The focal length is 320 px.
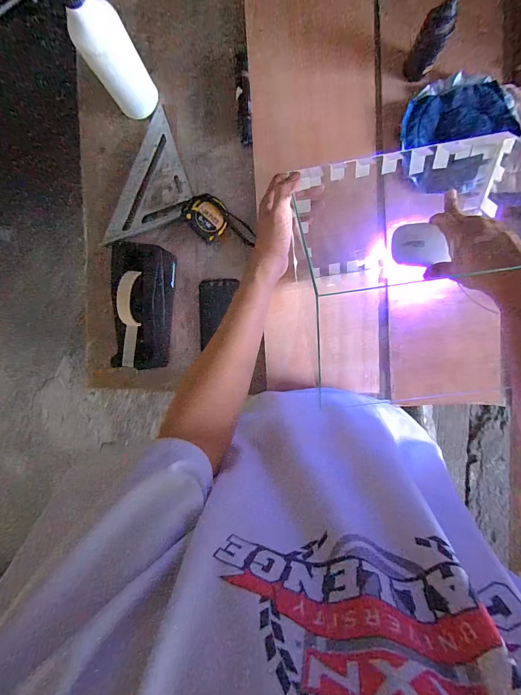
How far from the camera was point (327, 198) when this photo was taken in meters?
0.522

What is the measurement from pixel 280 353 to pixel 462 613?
1.420ft

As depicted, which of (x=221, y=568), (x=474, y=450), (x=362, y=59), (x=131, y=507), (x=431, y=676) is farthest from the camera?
(x=474, y=450)

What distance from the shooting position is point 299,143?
531 millimetres

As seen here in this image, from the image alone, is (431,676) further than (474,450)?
No

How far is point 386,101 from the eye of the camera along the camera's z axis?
1.693 feet

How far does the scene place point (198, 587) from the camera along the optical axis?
7.45 inches

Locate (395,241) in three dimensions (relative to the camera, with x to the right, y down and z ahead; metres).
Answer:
(0.198, -0.155, 0.477)

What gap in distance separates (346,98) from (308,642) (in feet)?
2.118

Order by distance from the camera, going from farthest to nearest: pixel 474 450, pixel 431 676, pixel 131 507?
pixel 474 450, pixel 131 507, pixel 431 676

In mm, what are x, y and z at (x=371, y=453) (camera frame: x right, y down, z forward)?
(111, 106, 326)

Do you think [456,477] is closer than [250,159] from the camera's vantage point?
No

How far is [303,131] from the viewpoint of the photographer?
52.7 centimetres

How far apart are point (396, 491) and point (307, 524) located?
0.082 m

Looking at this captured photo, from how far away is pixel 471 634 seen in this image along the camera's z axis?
0.172 meters

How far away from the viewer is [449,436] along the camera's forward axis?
4.407 ft

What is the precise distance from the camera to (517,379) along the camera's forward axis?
0.360 metres

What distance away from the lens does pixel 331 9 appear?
0.508m

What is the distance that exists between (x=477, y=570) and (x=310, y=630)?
0.407ft

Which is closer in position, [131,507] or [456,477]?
[131,507]

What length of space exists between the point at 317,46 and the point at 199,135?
226mm

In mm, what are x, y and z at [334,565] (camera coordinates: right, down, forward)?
(50, 145, 217)

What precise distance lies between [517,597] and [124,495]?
26.9 cm
